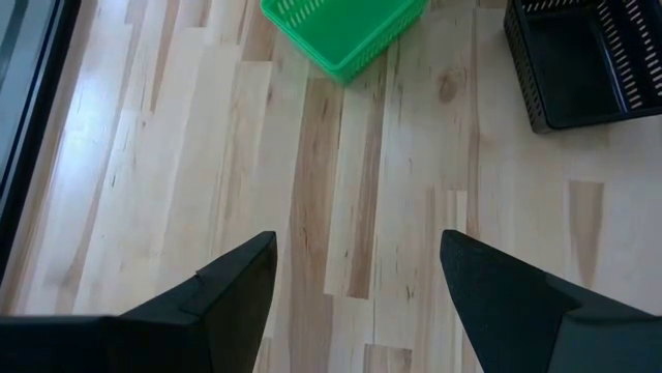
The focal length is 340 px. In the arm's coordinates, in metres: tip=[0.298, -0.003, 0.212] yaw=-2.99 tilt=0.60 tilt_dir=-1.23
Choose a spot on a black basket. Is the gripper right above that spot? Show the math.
Black basket: at (584, 42)
Going straight down, the gripper lands at: (374, 264)
Gap right in the image ≈ 0.227 m
Gap up in the image ≈ 0.223 m
Image right, in the arm's axes = (cos(yaw), sin(yaw)) = (cos(-2.99), sin(-2.99)) = (-0.989, -0.151)
Image up, in the arm's axes = (-sin(yaw), cos(yaw)) = (0.151, -0.989)
Move = gap right × image right + gap up × image up = 0.227 × (-0.989, -0.151) + 0.223 × (0.151, -0.989) = (-0.191, -0.255) m
New position = tip + move = (0.298, -0.003) + (-0.191, -0.255) = (0.107, -0.258) m
Distance to move = √((-0.191)² + (-0.255)²) = 0.319 m
Lined up (within 0.02 m)? 0.319 ≥ 0.02, so no
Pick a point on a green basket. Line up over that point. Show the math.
Green basket: at (343, 30)
Going straight down, the gripper lands at: (374, 264)
Gap right in the image ≈ -0.026 m
Gap up in the image ≈ 0.261 m
Image right, in the arm's axes = (cos(yaw), sin(yaw)) = (cos(-2.99), sin(-2.99)) = (-0.989, -0.151)
Image up, in the arm's axes = (-sin(yaw), cos(yaw)) = (0.151, -0.989)
Move = gap right × image right + gap up × image up = -0.026 × (-0.989, -0.151) + 0.261 × (0.151, -0.989) = (0.065, -0.254) m
New position = tip + move = (0.298, -0.003) + (0.065, -0.254) = (0.363, -0.257) m
Distance to move = √(0.065² + (-0.254)²) = 0.262 m
Lined up already (within 0.02 m)? 0.262 ≥ 0.02, so no
